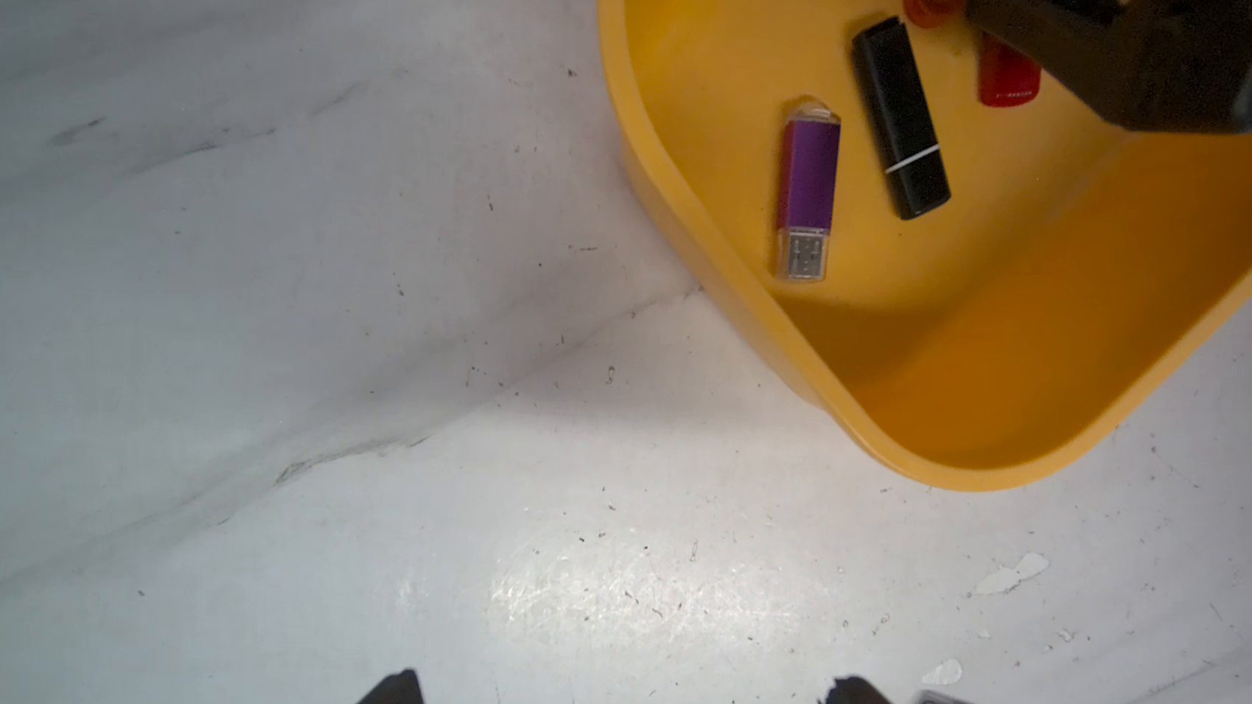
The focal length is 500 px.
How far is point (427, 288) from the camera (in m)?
0.161
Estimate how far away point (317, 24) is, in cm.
14.7
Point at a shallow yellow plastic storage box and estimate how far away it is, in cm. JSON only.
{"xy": [1009, 416], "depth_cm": 14.1}
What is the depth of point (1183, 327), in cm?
12.5
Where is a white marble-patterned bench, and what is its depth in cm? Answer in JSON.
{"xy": [320, 372], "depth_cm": 16.1}
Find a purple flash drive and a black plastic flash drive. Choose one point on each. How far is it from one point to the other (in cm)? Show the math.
Purple flash drive: at (806, 169), depth ≈ 15.9 cm
Black plastic flash drive: at (902, 118), depth ≈ 16.1 cm
Offset in the image plane ≈ 3.6 cm
Depth offset = 16.1 − 15.9 = 0.2 cm
Total distance = √(offset in the image plane² + depth offset²) = √(3.6² + 0.2²) = 3.6 cm
